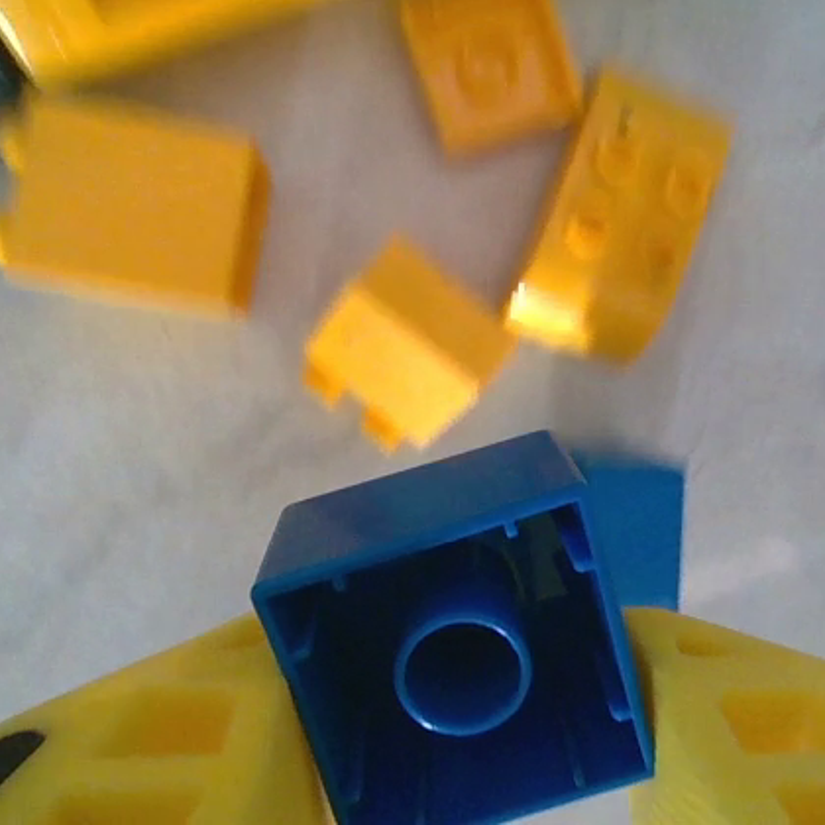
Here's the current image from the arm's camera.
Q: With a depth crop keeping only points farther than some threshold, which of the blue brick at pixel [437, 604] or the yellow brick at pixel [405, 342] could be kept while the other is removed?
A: the yellow brick
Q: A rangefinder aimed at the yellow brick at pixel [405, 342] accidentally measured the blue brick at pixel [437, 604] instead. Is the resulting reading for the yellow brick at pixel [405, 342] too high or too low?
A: too low
